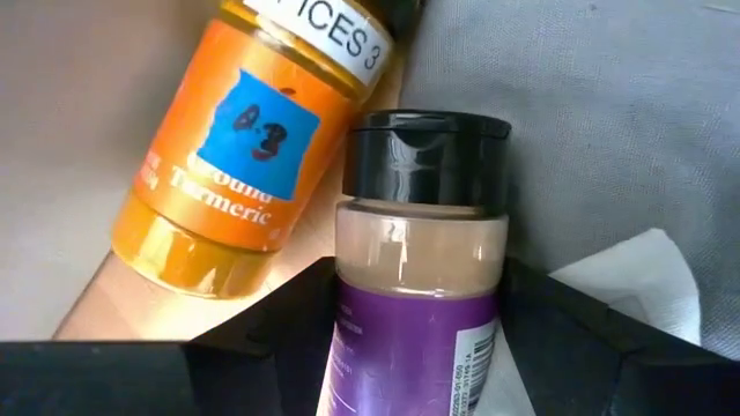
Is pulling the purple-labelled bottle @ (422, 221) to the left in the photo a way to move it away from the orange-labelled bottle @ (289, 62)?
no

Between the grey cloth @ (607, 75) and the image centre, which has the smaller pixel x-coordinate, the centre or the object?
the centre

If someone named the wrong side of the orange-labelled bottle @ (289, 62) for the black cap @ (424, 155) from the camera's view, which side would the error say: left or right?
left

